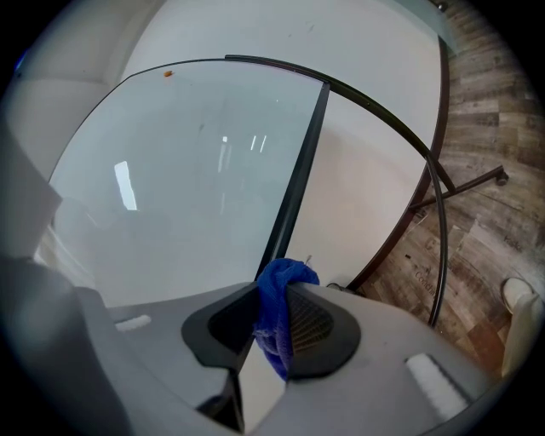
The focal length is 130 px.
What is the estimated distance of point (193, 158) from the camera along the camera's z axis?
0.14 m

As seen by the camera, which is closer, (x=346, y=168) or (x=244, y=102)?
(x=244, y=102)

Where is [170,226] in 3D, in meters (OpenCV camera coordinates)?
(-0.111, 0.008, 0.121)

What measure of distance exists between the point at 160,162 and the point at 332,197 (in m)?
0.64

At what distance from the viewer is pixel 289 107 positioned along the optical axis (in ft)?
0.59

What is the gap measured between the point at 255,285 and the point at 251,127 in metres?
0.20

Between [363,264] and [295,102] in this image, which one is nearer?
[295,102]

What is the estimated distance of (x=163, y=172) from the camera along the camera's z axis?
0.13 metres

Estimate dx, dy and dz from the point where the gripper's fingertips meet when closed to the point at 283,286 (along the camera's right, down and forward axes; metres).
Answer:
(0.017, 0.004, -0.006)

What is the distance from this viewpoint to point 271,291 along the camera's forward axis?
9.9cm

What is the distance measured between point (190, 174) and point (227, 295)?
0.14m

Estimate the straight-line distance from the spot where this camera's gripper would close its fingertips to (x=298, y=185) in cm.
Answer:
10.5

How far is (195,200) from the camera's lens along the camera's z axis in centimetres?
13.0

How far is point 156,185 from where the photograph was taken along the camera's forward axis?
4.91 inches

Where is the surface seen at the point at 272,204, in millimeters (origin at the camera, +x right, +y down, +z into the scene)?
(1, -15, 138)

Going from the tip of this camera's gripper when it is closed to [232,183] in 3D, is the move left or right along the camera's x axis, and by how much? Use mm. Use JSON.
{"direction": "left", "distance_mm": 36}

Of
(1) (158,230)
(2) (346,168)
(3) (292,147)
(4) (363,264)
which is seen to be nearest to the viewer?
(1) (158,230)

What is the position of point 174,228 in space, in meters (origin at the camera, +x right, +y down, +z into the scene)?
(-0.106, 0.011, 0.122)

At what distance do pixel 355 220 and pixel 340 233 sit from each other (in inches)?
4.24

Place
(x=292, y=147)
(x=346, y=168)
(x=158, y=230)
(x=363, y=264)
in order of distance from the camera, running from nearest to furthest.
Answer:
(x=158, y=230) < (x=292, y=147) < (x=346, y=168) < (x=363, y=264)

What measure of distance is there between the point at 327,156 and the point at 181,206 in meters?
0.59

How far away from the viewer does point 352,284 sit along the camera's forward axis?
79.2cm

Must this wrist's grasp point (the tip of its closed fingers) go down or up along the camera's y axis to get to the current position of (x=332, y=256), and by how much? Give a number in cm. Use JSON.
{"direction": "down", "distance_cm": 17.5}

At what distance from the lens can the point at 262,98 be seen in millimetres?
180

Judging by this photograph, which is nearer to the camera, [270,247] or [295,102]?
[270,247]

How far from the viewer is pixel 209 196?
133 mm

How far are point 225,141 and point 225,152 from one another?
0.064ft
